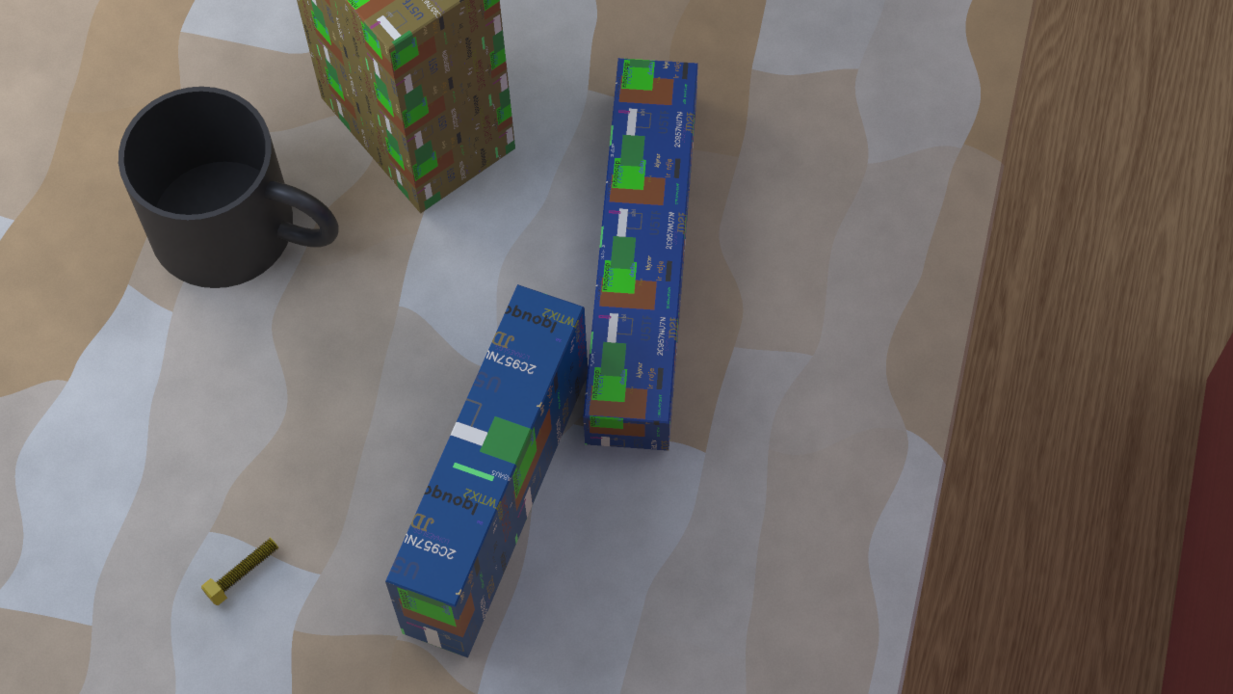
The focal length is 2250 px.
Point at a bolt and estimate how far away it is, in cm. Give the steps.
Pixel: (237, 573)
Opposite edges: (208, 596), (274, 543)
Span in the image = √((274 − 208)² + (596 − 543)²) = 85 px
True span ≈ 4.3 cm
Distance = focal length × true span ÷ span in the image = 2250 × 4.3 ÷ 85 = 113.8 cm
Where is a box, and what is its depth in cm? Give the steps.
Pixel: (642, 256)
Opposite edges: (625, 446), (655, 61)
Span in the image = √((655 − 625)² + (446 − 61)²) = 386 px
True span ≈ 22.1 cm
Distance = focal length × true span ÷ span in the image = 2250 × 22.1 ÷ 386 = 128.8 cm
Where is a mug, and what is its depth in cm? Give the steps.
Pixel: (208, 173)
Opposite edges: (178, 90), (262, 273)
Span in the image = √((262 − 178)² + (273 − 90)²) = 201 px
True span ≈ 10.9 cm
Distance = focal length × true span ÷ span in the image = 2250 × 10.9 ÷ 201 = 122.0 cm
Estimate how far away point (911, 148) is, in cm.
126.8
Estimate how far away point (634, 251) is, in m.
1.199
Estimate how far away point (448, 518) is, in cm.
108.9
